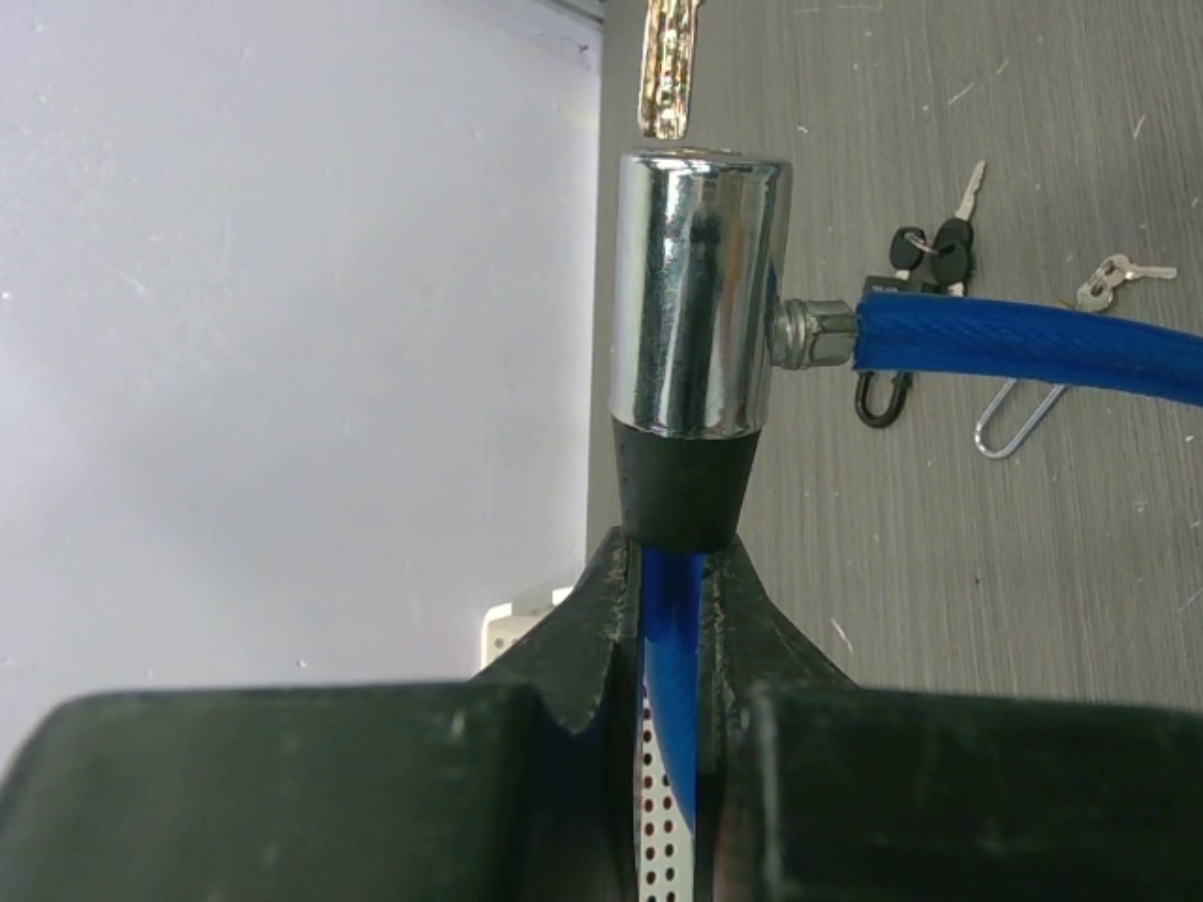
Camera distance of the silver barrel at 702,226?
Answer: approximately 10.9 centimetres
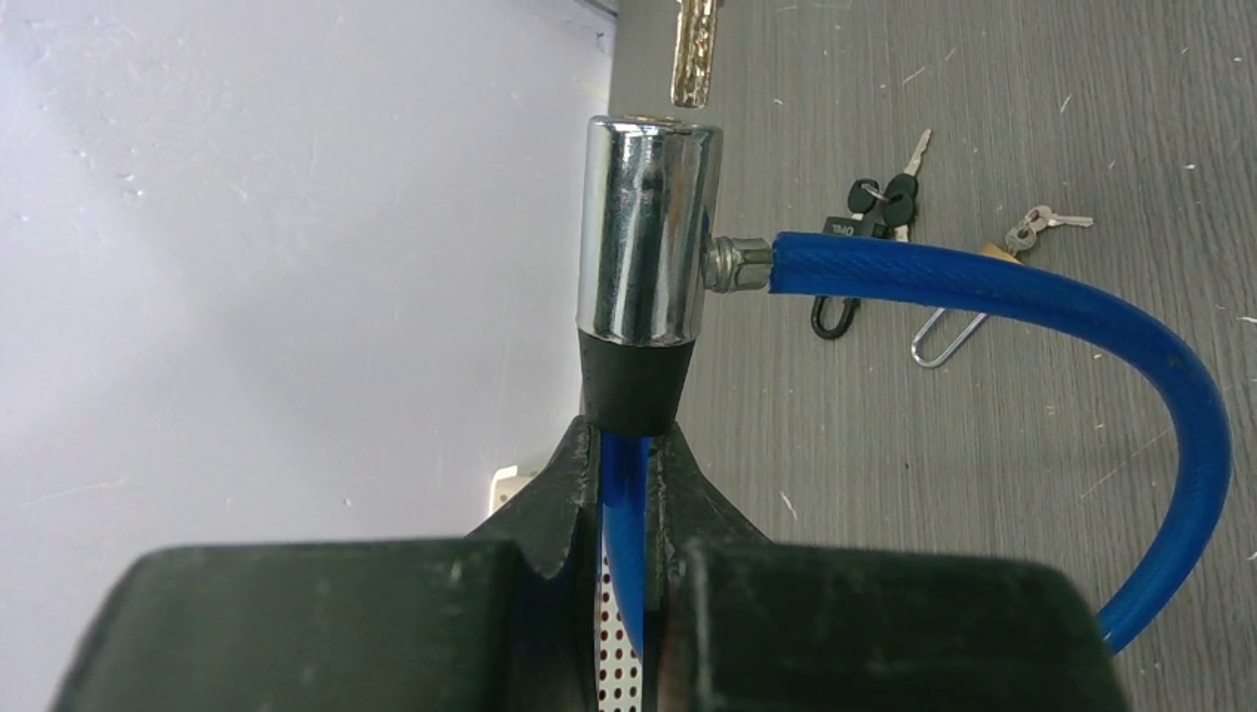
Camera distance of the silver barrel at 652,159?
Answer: approximately 10.7 centimetres
